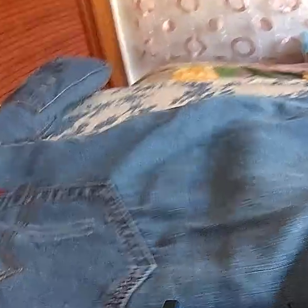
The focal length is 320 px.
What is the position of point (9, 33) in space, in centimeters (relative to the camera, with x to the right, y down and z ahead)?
(-51.2, -43.3, 100.2)

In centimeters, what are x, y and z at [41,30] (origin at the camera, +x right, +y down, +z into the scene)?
(-43.8, -47.7, 113.0)

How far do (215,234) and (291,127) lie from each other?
0.100 meters

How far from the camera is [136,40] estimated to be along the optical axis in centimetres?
232.7

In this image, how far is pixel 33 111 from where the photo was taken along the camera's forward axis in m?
0.403

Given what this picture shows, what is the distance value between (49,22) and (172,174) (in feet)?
3.887

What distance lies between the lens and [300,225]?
126mm

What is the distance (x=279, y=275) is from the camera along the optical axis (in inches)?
4.32

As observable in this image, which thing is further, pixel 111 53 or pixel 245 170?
pixel 111 53

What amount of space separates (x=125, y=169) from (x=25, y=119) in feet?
0.804

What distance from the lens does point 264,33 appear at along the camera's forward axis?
74.32 inches

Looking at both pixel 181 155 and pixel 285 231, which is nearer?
pixel 285 231

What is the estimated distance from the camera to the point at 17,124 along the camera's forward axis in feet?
1.274

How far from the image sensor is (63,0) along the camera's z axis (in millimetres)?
1204

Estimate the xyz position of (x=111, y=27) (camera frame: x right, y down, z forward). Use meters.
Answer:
(-0.340, -0.909, 2.225)

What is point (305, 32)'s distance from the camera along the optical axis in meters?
1.765

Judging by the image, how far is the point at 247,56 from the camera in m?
2.018

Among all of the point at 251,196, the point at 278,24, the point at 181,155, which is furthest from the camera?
the point at 278,24

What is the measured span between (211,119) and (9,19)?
1053 mm

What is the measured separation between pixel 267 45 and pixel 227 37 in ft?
0.878

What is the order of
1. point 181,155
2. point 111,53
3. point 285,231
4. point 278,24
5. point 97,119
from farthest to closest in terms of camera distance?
point 111,53
point 278,24
point 97,119
point 181,155
point 285,231

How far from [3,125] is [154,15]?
201.9 centimetres
